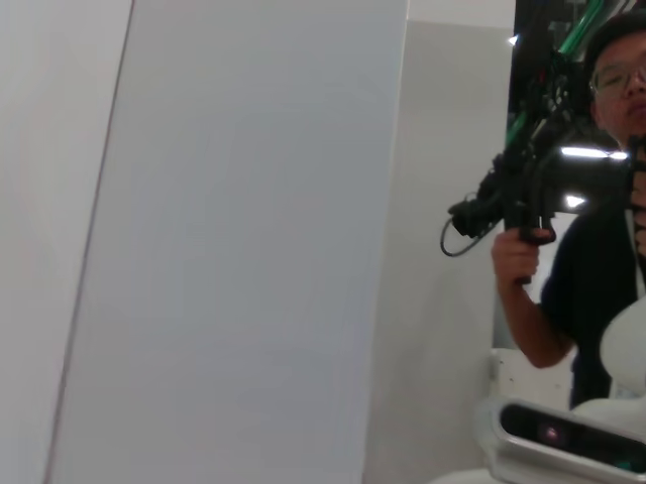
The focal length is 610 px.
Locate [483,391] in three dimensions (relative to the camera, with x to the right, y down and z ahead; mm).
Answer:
(417, 367, 1540)

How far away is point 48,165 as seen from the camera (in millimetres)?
693

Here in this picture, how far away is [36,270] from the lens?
694mm

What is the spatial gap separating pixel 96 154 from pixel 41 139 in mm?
126

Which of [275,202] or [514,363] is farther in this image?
[514,363]

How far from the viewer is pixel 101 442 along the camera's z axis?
76.6 centimetres

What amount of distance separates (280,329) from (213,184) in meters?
0.211

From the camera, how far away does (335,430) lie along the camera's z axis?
2.496 feet

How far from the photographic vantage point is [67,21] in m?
0.692

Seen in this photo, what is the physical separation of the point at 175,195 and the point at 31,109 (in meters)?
0.211

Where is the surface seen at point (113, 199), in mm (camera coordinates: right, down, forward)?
(-265, -60, 809)

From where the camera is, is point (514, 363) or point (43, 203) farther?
point (514, 363)

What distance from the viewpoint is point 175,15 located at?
2.759 feet

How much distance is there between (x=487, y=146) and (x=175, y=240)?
3.610 ft

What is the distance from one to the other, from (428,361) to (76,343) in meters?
0.979

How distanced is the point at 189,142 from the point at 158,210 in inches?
3.89

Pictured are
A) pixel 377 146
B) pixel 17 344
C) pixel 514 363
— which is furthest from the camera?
pixel 514 363

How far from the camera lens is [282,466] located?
0.756 meters

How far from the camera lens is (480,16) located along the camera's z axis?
5.623ft

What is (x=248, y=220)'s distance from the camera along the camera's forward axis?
2.639 ft

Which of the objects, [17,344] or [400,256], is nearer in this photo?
[17,344]

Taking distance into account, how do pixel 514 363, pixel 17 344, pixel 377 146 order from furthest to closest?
pixel 514 363 → pixel 377 146 → pixel 17 344

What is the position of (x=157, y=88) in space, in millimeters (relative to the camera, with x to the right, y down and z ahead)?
(-212, -210, 829)
